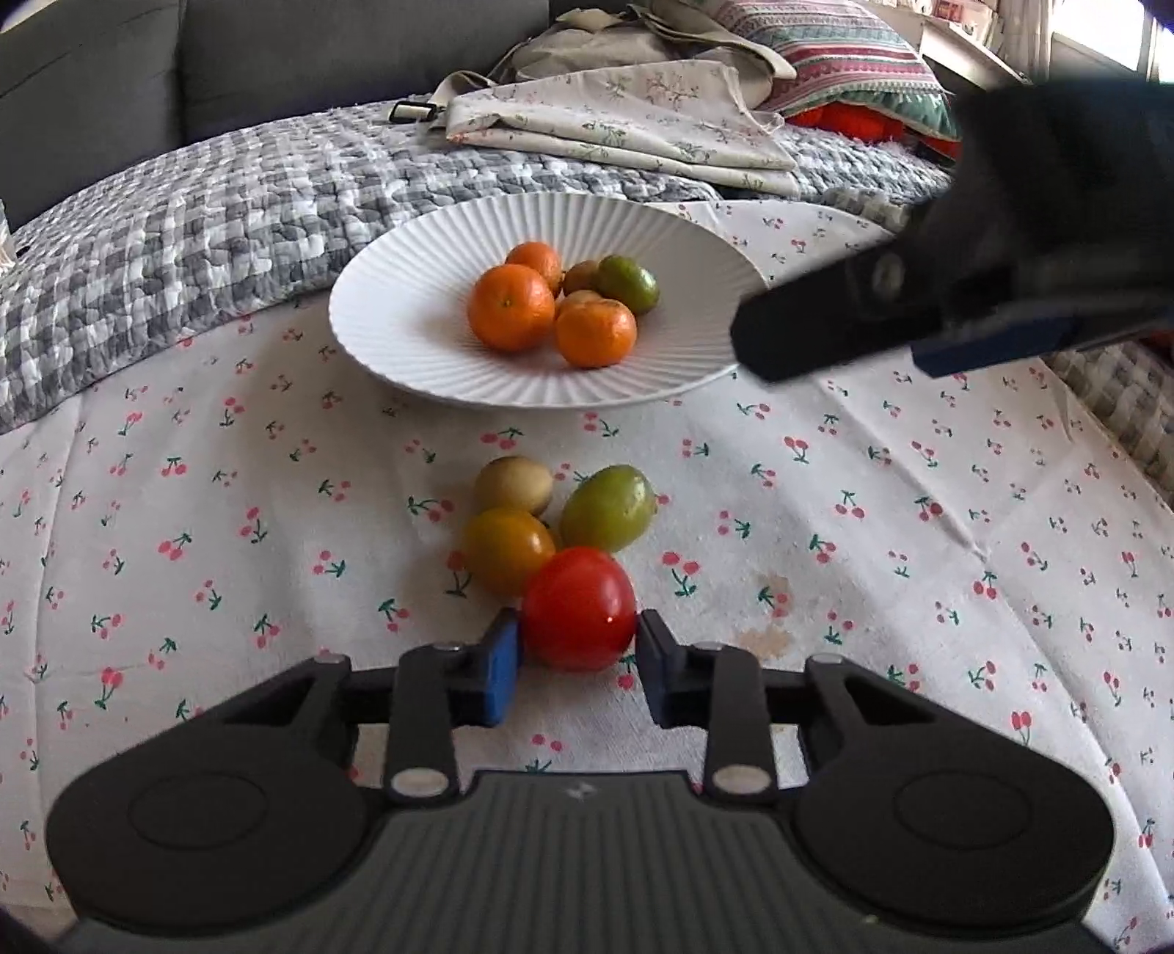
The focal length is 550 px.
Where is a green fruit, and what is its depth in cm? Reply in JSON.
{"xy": [609, 511], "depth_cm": 18.3}
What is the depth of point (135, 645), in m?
0.15
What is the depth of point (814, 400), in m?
0.26
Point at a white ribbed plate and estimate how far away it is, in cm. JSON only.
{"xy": [397, 303], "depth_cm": 25.4}
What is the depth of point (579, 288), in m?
0.27
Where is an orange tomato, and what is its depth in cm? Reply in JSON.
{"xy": [511, 303], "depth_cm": 23.6}
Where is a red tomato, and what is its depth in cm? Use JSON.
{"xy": [580, 601], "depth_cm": 14.1}
